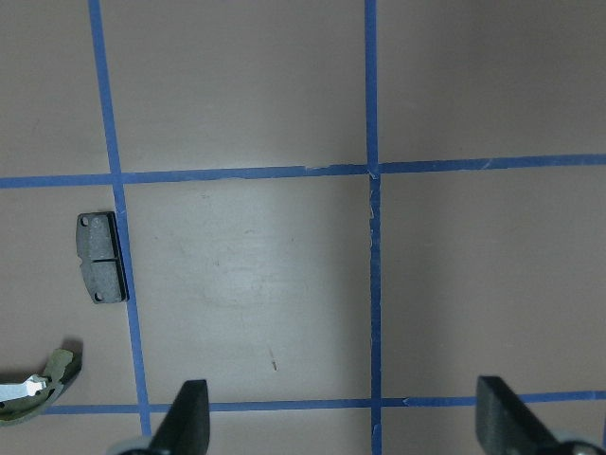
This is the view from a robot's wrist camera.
- please estimate depth for pixel (244, 95)
(Unit: centimeters)
- 39.6 centimeters
- I need to know if pixel (350, 233) is closer than 21 centimeters to the camera. (Y/N)
- N
- Give me the range from the camera to pixel (308, 97). (Unit: centimeters)
- 39.5 centimeters
- For this image, determine the depth of pixel (112, 200). (Unit: centimeters)
- 41.6 centimeters
- Depth to pixel (218, 350), please. (Unit: centimeters)
- 44.5 centimeters
- Check: pixel (74, 173) nearer than 100 centimeters to camera? (Y/N)
- Y
- Depth estimate for pixel (458, 144), please. (Unit: centimeters)
- 40.1 centimeters
